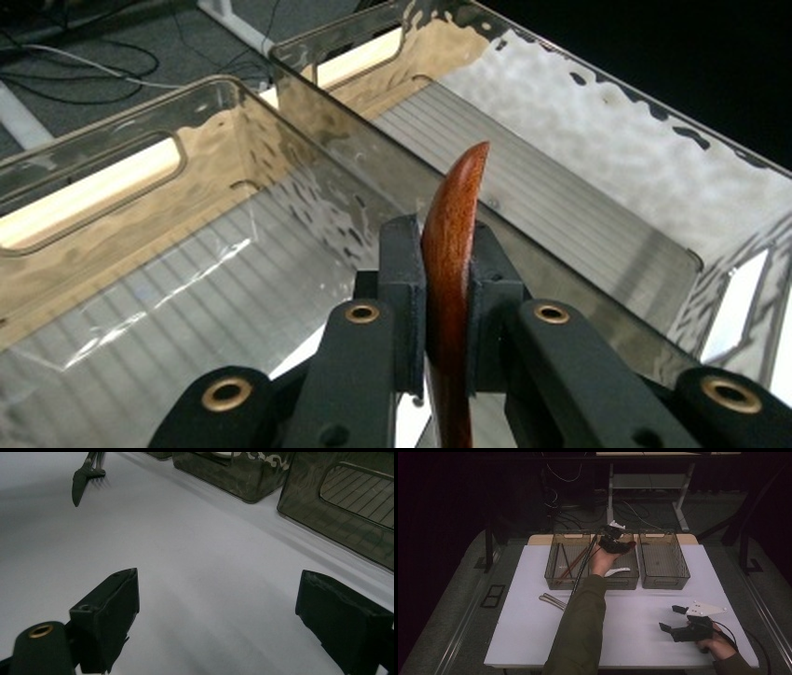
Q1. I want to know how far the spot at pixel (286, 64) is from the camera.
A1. 8.4 inches.

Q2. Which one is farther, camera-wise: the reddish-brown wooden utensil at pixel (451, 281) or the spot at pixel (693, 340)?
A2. The spot at pixel (693, 340).

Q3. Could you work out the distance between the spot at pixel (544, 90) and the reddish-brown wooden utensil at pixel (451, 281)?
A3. 9.6 inches.

